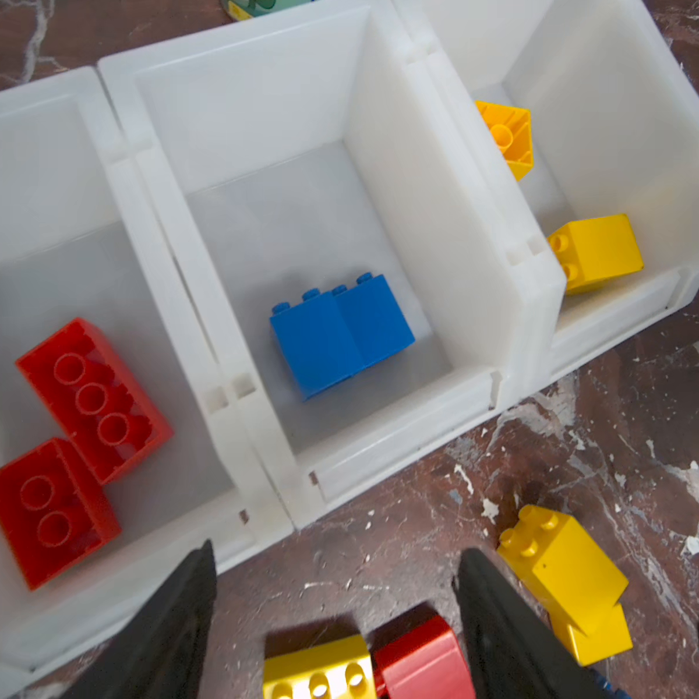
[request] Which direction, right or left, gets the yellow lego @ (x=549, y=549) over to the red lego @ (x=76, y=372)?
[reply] left
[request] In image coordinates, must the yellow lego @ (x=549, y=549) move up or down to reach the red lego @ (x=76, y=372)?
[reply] up
